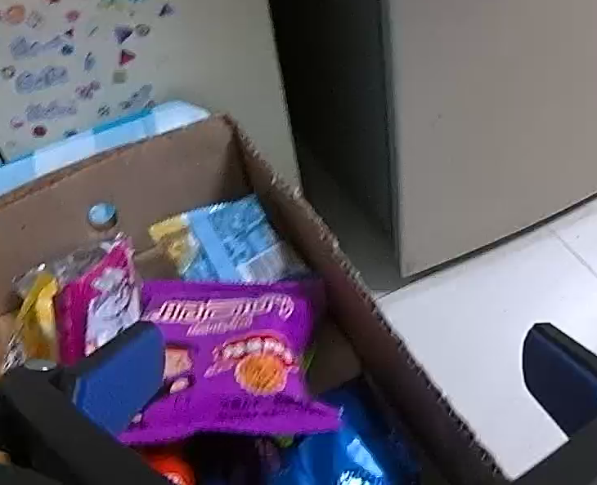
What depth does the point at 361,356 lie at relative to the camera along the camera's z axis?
0.965 feet

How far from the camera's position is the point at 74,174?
33.1cm

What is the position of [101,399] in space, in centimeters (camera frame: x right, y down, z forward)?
(-3.5, 2.8, 10.2)

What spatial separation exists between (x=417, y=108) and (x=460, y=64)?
0.174 feet

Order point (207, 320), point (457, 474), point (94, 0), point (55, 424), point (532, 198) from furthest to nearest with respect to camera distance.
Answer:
point (532, 198) > point (94, 0) > point (207, 320) > point (457, 474) > point (55, 424)

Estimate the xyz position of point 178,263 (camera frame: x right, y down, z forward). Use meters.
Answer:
(-0.064, 0.012, 0.321)

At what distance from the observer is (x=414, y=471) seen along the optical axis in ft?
0.79

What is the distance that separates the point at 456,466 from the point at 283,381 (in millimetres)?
78

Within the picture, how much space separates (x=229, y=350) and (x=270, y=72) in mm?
358

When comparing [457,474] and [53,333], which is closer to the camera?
[457,474]

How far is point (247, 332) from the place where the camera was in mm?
248

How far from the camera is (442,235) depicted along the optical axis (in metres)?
0.64

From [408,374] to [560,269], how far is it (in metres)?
0.51

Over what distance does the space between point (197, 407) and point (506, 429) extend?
445 millimetres

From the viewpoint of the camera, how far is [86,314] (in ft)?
0.71

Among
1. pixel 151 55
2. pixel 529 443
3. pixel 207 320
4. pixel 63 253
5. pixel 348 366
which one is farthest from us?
pixel 529 443

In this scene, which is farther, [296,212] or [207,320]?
[296,212]

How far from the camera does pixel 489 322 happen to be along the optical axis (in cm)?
64.9

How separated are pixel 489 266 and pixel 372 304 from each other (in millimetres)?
482

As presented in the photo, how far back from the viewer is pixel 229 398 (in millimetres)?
217

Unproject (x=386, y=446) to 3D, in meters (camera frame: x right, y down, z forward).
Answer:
(0.035, 0.085, 0.241)

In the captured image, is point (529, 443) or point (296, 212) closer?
point (296, 212)

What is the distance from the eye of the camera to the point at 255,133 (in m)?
0.57
